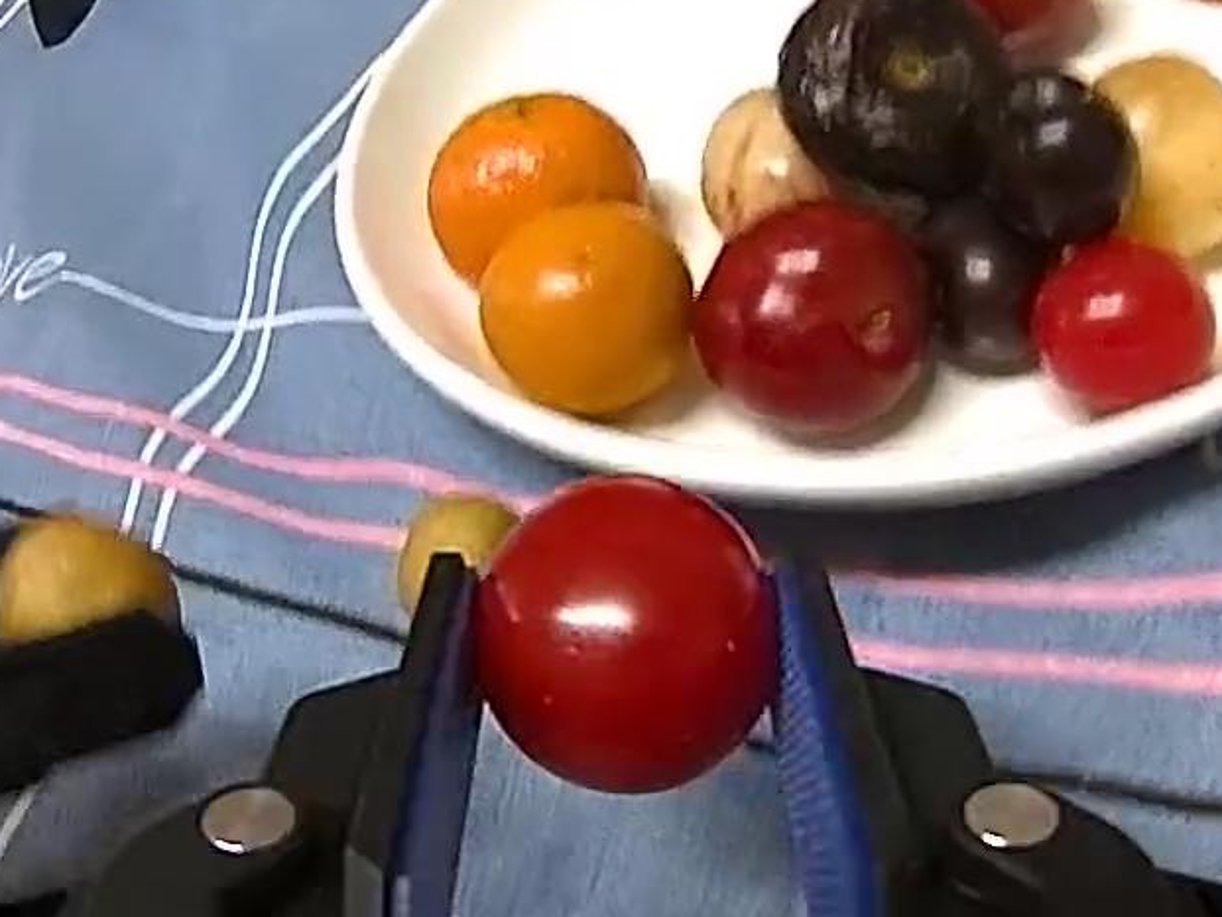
Side to side, the width of the red fruit is about 2.8 cm.
The image puts the red fruit at a depth of 10.3 cm.
